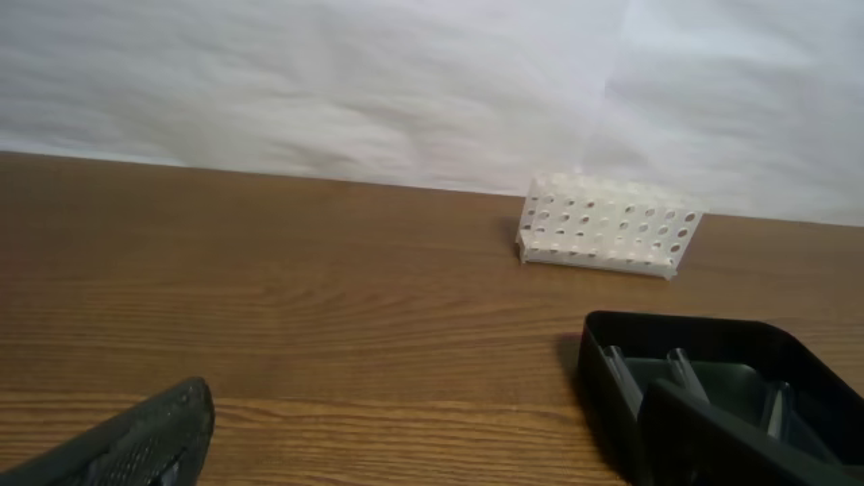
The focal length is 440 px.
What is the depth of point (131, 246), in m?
0.430
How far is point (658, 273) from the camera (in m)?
0.505
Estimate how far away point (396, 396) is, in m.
0.312
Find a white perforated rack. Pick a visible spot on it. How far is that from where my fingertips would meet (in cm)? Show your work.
Where the fingertips would meet: at (424, 405), depth: about 9.7 cm
White perforated rack: at (598, 223), depth: about 47.4 cm
Forward = object depth - fingertip depth = 47.4 - 9.7 = 37.7 cm
Right of the fingertips: about 19.0 cm
Down from the fingertips: about -5.8 cm
Distance = sqrt(forward^2 + right^2 + down^2) = sqrt(37.7^2 + 19.0^2 + (-5.8)^2) = 42.6 cm
